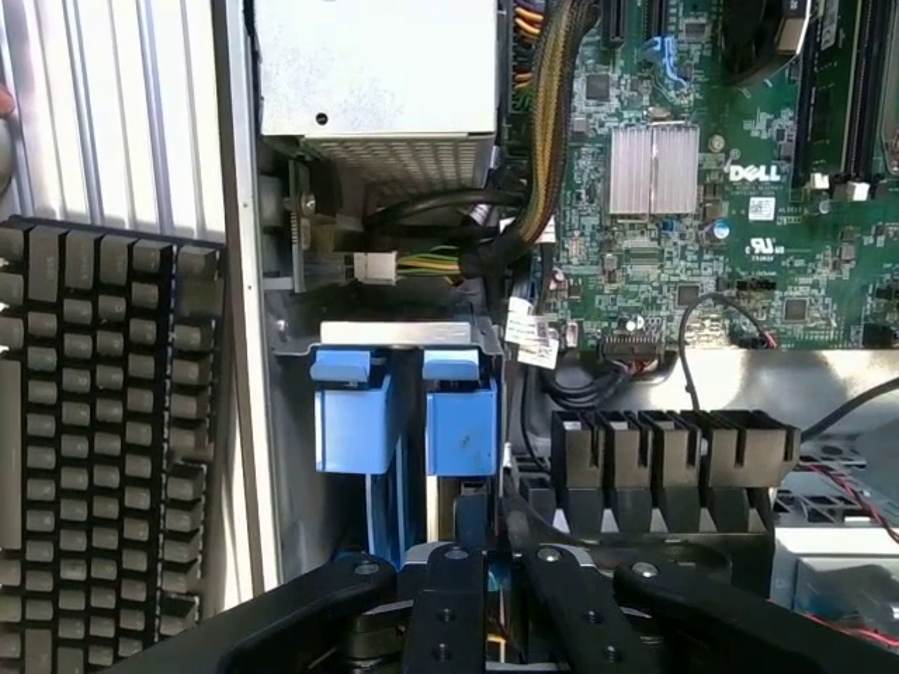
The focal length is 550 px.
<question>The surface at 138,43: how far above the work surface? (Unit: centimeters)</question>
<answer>0.0 centimeters.</answer>
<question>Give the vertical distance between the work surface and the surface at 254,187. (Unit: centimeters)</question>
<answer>16.7 centimeters.</answer>
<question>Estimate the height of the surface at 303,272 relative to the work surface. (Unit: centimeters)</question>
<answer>14.2 centimeters.</answer>
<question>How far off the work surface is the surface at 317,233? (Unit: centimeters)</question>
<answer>12.9 centimeters.</answer>
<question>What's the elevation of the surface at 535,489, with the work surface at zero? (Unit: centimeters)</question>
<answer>9.0 centimeters.</answer>
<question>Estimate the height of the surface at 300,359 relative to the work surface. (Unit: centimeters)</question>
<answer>15.2 centimeters.</answer>
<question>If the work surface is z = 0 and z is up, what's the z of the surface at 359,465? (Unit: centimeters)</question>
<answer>15.7 centimeters.</answer>
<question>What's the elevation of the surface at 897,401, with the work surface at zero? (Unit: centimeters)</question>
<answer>0.0 centimeters.</answer>
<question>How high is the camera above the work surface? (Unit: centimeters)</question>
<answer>31.8 centimeters.</answer>
